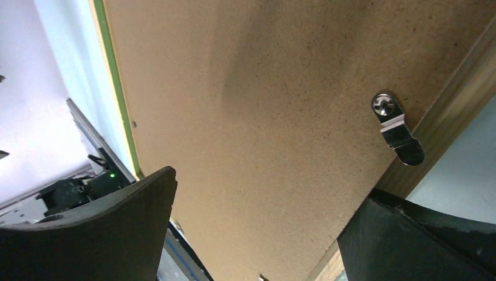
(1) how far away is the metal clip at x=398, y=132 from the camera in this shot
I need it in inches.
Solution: 3.4 in or so.
